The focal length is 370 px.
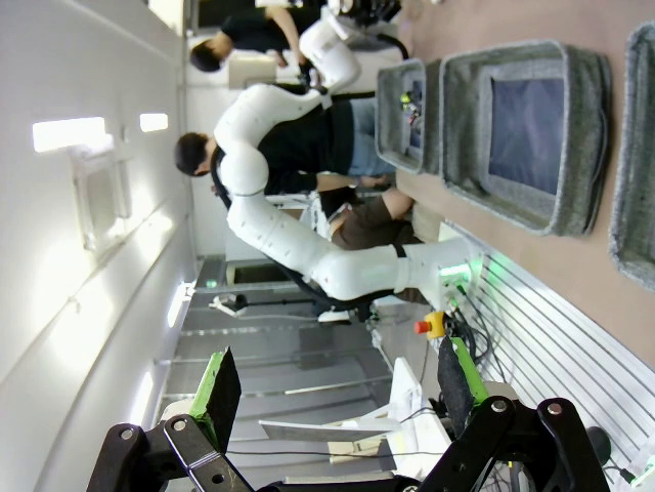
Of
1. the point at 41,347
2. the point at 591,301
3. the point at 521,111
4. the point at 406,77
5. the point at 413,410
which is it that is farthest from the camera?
the point at 41,347

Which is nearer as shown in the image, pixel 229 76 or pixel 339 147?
pixel 339 147

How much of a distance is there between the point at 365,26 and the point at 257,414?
12.270ft

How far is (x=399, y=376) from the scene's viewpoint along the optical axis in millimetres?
1180

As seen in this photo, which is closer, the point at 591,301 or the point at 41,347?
the point at 591,301

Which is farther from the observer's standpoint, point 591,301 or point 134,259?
point 134,259

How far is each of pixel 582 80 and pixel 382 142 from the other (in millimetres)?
642

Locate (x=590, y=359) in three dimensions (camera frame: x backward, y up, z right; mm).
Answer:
(-508, -176, 451)

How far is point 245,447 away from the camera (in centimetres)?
332.1

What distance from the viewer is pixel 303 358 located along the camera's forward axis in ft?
13.80

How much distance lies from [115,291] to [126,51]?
2385 millimetres

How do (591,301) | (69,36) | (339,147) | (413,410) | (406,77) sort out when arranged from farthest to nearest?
(69,36) → (339,147) → (413,410) → (406,77) → (591,301)

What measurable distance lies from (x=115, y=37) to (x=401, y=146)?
333.0cm

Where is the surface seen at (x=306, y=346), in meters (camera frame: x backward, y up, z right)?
(-4.311, -1.072, -0.225)

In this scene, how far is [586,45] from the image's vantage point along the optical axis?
0.32 metres

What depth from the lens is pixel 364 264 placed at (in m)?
0.88

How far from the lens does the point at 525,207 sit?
483 mm

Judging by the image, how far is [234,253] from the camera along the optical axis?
5584 mm

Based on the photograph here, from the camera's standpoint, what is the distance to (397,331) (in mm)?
3773

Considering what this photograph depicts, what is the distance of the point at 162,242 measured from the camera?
4.11 m

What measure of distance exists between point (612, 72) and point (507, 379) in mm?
689

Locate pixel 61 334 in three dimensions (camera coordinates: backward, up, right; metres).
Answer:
(-1.853, -0.483, -1.613)

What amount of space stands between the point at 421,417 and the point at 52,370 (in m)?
1.99
